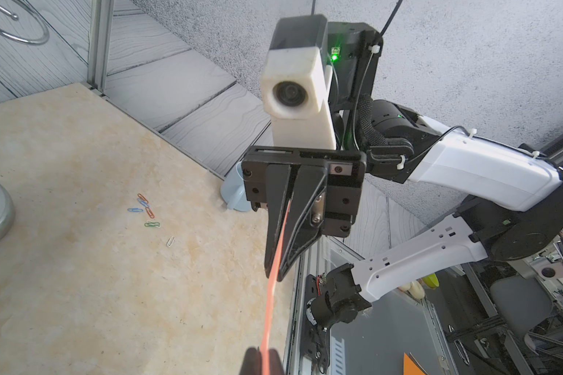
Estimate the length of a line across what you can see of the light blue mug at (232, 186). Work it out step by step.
Actual size ≈ 9.6 cm
Edge pixels: (229, 171), (238, 210)
Size in pixels = √((238 - 229)² + (210 - 171)²) = 40 px
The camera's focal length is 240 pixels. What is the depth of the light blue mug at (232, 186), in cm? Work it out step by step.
Distance from the camera = focal length · actual size / size in pixels = 240 · 9.6 / 40 = 57.6 cm
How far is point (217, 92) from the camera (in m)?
0.643
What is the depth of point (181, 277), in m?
0.452
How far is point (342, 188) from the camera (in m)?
0.199
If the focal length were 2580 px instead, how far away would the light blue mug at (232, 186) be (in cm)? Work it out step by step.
Distance from the camera = focal length · actual size / size in pixels = 2580 · 9.6 / 40 = 619.2 cm
